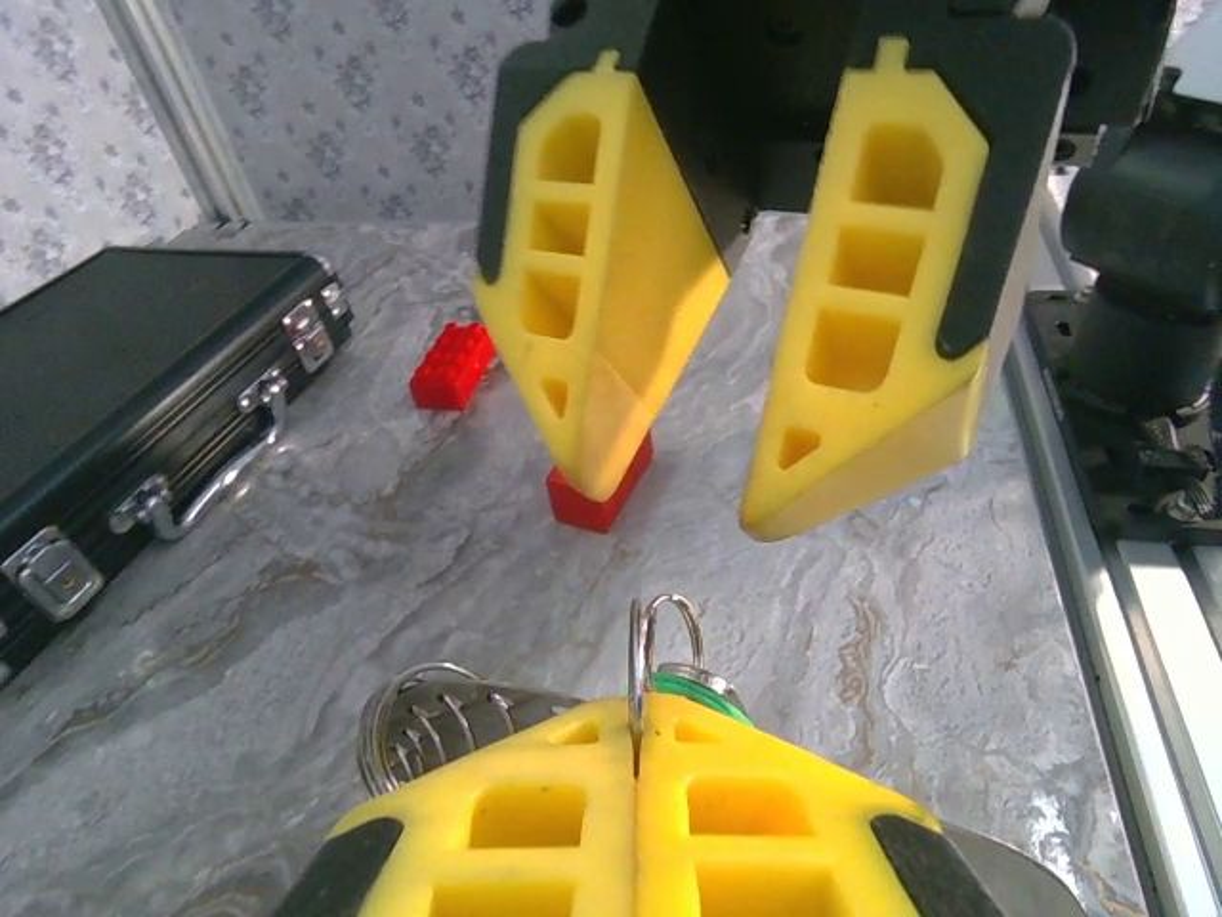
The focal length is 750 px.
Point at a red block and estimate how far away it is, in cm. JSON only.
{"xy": [443, 383], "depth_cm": 44.6}
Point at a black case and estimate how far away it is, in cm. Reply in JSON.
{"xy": [155, 363], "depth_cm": 40.2}
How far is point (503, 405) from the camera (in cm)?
45.2
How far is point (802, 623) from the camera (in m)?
0.32
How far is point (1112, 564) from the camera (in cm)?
32.1
